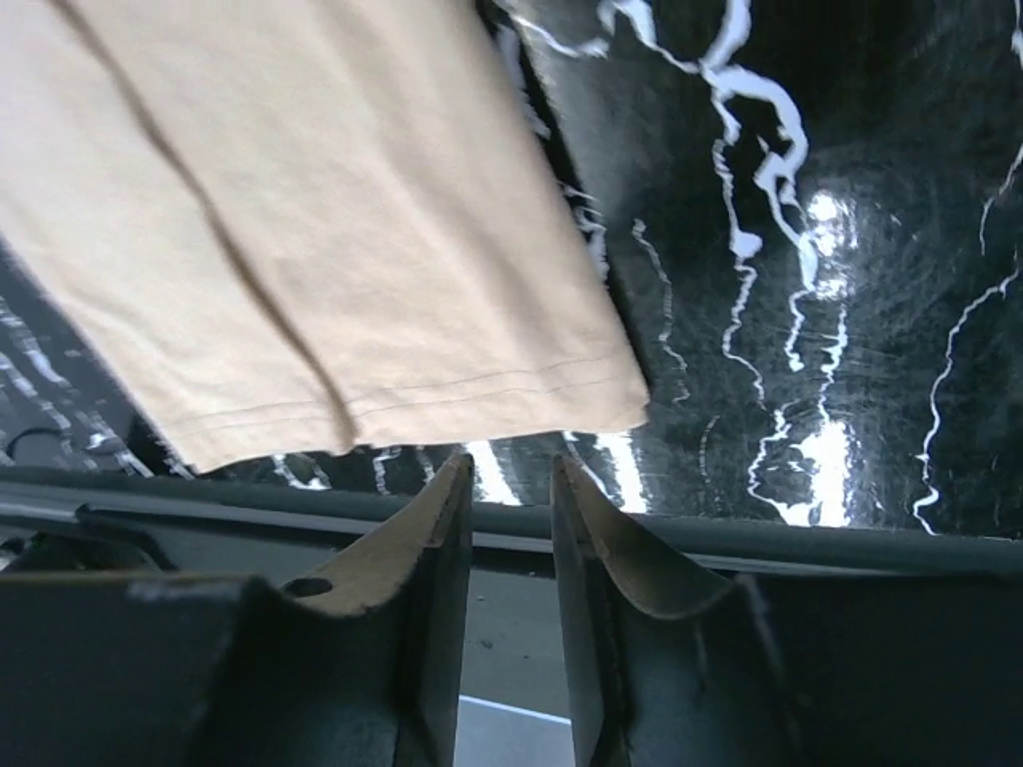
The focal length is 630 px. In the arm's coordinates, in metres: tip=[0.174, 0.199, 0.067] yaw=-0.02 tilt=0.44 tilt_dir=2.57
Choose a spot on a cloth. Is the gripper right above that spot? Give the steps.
Cloth: at (290, 206)
Going straight down, the gripper lands at: (577, 356)
Error right in the image ≈ -0.095 m
Error up in the image ≈ 0.034 m
Image right, in the arm's axes = (cos(yaw), sin(yaw)) = (cos(-0.02), sin(-0.02)) = (1.000, -0.020)
Image up, in the arm's axes = (-sin(yaw), cos(yaw)) = (0.020, 1.000)
Move = error right × image right + error up × image up = -0.095 × (1.000, -0.020) + 0.034 × (0.020, 1.000) = (-0.094, 0.036) m
New position = tip + move = (0.174, 0.199) + (-0.094, 0.036) = (0.080, 0.235) m
Length of the move = √((-0.094)² + 0.036²) = 0.101 m
Lined up (within 0.02 m)? 0.101 ≥ 0.02, so no
